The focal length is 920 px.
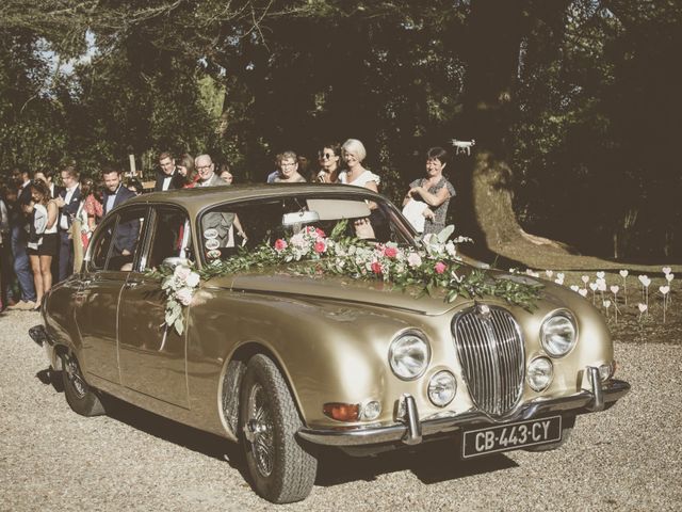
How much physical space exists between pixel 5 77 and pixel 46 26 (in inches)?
358

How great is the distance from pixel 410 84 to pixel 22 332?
14053mm

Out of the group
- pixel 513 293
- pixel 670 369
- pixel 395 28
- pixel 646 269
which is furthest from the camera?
pixel 395 28

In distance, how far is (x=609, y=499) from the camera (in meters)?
4.86

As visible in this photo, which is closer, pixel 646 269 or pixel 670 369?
pixel 670 369

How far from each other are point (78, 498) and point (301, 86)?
18713 millimetres

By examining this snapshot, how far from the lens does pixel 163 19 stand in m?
18.1

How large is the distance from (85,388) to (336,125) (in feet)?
56.7

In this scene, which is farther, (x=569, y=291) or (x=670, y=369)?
(x=670, y=369)

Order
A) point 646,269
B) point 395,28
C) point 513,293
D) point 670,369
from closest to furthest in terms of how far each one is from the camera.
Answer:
point 513,293, point 670,369, point 646,269, point 395,28

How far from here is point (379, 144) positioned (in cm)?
2430

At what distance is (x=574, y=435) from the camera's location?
6.12m

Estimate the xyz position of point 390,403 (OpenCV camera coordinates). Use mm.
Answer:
(240, 716, 4477)

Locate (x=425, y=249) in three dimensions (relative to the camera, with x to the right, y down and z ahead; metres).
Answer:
(0.55, -0.05, 6.04)

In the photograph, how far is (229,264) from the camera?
5680 mm

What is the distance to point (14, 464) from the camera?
6016 mm

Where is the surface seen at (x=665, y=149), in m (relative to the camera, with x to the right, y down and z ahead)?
(6.55, -2.14, 18.62)

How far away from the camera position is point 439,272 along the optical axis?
17.0 ft

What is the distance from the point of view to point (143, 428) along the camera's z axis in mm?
6902

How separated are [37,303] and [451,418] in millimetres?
10929

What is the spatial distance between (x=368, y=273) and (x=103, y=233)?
278 centimetres

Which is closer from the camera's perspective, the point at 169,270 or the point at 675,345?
the point at 169,270

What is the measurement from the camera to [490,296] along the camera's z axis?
16.2 ft
